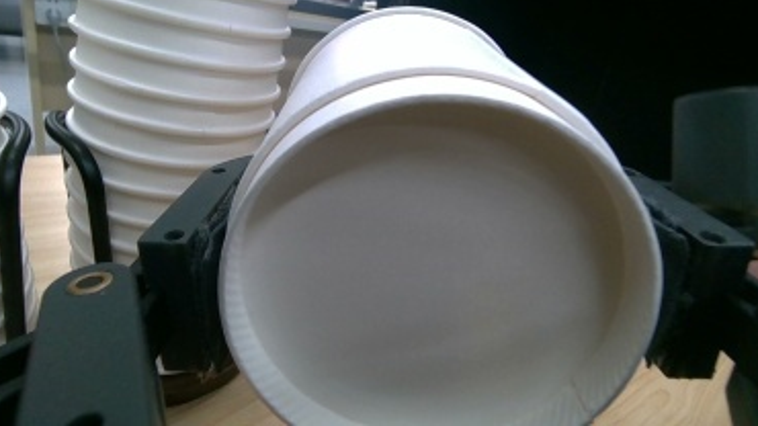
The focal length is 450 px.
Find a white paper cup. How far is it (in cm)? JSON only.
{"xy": [441, 265], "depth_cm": 7.2}
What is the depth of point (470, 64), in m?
0.068
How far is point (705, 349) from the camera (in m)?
0.076
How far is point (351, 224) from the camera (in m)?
0.071
